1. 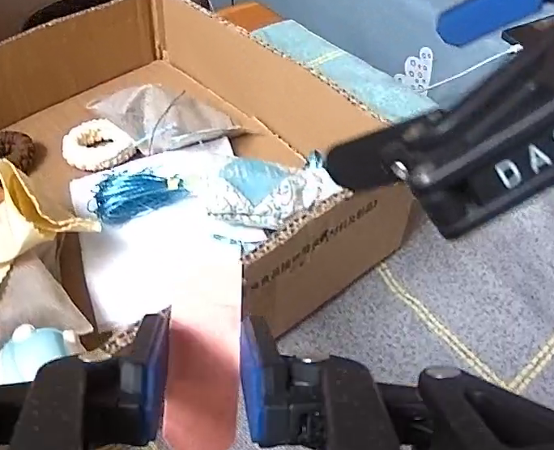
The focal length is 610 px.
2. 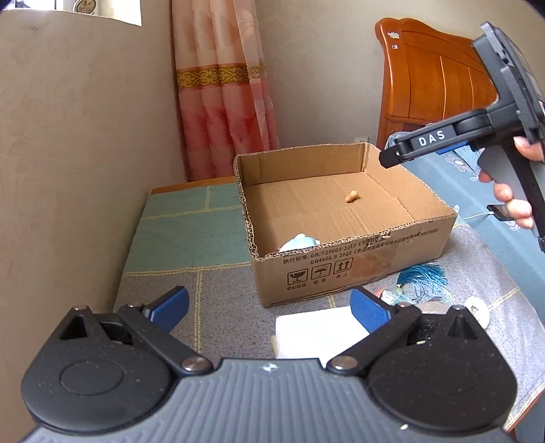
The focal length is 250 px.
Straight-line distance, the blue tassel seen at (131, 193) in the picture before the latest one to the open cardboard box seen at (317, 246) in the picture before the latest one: 10.9 cm.
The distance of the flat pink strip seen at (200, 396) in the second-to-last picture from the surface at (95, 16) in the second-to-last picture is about 32.6 cm.
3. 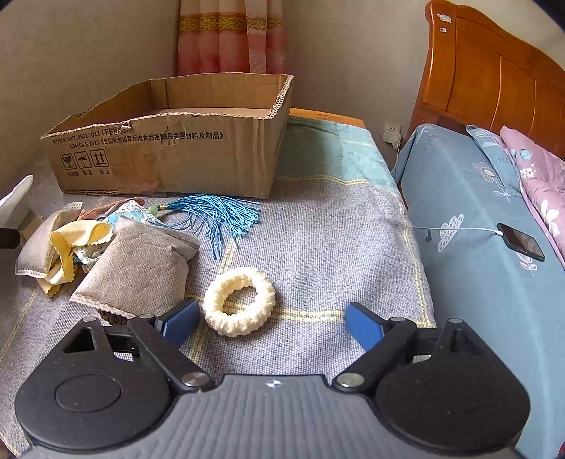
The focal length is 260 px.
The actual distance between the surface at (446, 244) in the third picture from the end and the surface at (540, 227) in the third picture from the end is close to 6.6 cm.
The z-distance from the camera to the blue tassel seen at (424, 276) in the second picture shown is 27.8 cm.
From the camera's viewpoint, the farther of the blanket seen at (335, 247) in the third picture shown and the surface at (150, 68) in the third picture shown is the surface at (150, 68) in the third picture shown.
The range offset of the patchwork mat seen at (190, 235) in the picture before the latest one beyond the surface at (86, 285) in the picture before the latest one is 13.1 cm.
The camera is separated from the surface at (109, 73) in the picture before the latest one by 28.5 cm.
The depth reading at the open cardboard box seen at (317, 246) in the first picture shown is 26.3 cm.
